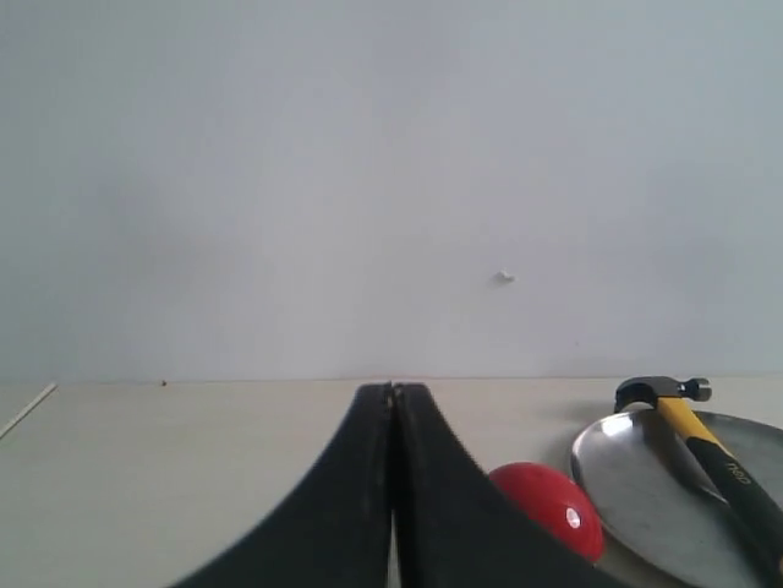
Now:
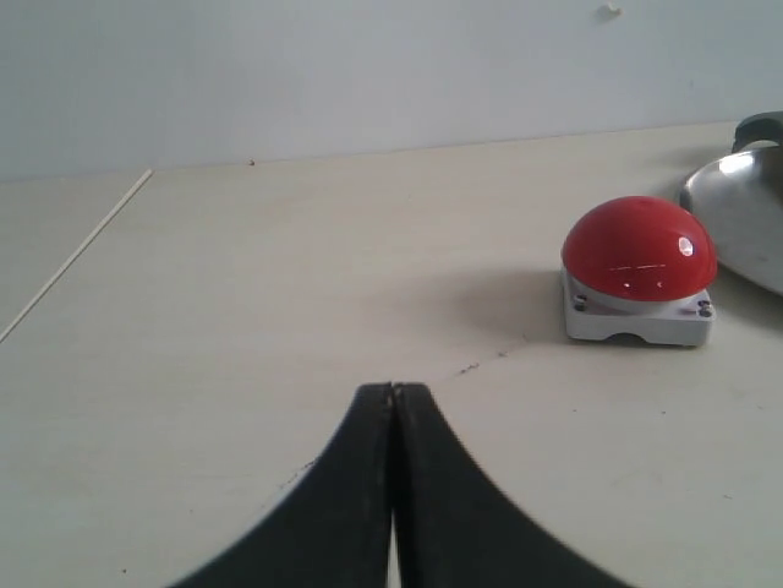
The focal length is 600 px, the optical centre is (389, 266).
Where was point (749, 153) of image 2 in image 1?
[628, 415]
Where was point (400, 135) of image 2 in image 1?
[317, 366]
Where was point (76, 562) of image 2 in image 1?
out of view
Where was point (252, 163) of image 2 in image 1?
[164, 384]
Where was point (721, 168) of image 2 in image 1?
[604, 429]
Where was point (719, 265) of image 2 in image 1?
[606, 534]
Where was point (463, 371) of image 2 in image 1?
out of view
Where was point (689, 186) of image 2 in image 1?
[577, 447]
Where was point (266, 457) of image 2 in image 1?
out of view
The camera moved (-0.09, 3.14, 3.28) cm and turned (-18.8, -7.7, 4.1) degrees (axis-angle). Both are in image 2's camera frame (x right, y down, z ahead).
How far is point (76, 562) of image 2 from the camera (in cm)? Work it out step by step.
Match in image 1: out of view, so can't triangulate
Estimated depth ~ 30.5 cm
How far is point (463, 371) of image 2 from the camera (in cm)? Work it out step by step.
Match in image 1: out of view, so can't triangulate
Estimated depth ~ 38.1 cm
